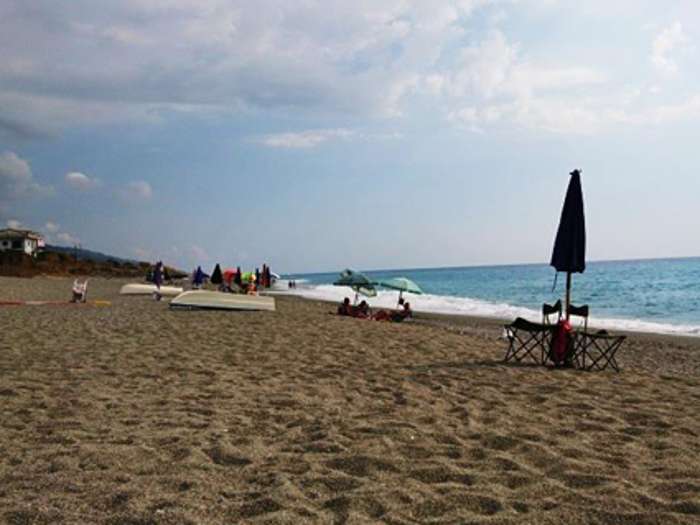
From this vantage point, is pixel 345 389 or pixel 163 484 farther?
pixel 345 389

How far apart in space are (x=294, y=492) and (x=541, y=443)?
2142 mm

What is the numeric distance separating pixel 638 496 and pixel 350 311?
47.2ft

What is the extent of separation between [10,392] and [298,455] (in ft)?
12.2

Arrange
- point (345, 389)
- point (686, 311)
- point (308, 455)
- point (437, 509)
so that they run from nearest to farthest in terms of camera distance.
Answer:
point (437, 509) → point (308, 455) → point (345, 389) → point (686, 311)

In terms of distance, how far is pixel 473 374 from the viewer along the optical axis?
7.98 m

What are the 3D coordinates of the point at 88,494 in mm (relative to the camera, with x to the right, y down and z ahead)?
(-1586, 1414, 3684)

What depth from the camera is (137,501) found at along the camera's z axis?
358cm

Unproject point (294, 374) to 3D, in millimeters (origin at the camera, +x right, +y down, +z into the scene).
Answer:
(-715, 1453, 7675)

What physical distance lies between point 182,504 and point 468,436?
242 centimetres

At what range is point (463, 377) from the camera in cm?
771

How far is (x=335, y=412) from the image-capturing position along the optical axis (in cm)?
573

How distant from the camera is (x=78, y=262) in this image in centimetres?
6451

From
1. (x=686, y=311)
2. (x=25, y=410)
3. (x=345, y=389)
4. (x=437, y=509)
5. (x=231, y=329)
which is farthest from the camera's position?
(x=686, y=311)

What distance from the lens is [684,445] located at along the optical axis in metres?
4.66

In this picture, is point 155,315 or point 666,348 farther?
point 155,315

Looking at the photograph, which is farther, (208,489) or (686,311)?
(686,311)

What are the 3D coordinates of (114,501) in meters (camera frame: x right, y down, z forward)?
(-1.39, 1.42, 3.58)

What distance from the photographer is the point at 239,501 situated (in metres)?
3.59

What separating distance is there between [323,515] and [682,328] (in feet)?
59.6

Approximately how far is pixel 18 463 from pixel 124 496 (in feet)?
3.71

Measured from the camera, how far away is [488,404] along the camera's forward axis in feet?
20.1

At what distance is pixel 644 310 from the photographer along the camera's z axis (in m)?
26.6
